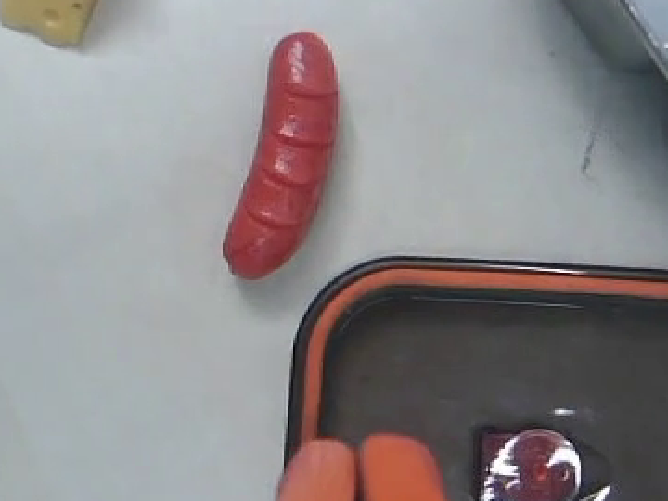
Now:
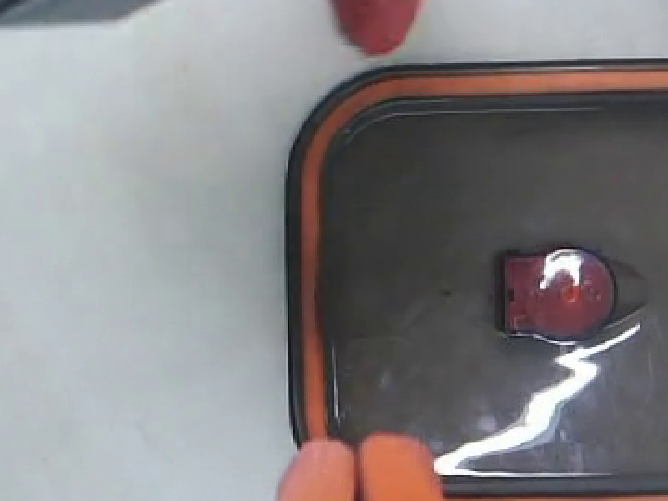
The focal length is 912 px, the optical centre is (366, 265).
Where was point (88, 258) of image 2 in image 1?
[109, 406]
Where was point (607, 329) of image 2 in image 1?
out of view
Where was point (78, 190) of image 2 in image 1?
[108, 343]
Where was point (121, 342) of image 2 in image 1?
[131, 485]
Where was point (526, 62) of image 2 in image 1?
[511, 261]
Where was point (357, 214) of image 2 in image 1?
[354, 383]
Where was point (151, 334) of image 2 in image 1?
[158, 480]
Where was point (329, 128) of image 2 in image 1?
[336, 307]
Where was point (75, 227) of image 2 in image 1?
[101, 376]
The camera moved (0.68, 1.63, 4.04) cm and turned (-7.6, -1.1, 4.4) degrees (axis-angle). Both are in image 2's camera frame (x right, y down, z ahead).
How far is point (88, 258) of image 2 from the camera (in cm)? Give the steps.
Same point in image 1: (109, 406)
Lens distortion: small
With the camera's turn undone = (109, 406) rotated by (7.6, 1.1, -4.4) degrees = (138, 302)
Disparity in x = 138 - 88 = 50 px
Pixels from centre = 138 - 366 = -228 px
Depth = (focal length * move right - pixels from centre * move ahead) / disparity = (912 * 0.68 - (-228) * 4.04) / 50 = (620.16 - (-921.12)) / 50 = 1541.28 / 50 = 30.8 cm
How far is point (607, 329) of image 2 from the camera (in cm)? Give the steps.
Same point in image 1: out of view, so can't triangulate
Estimated depth ≈ 31.5 cm
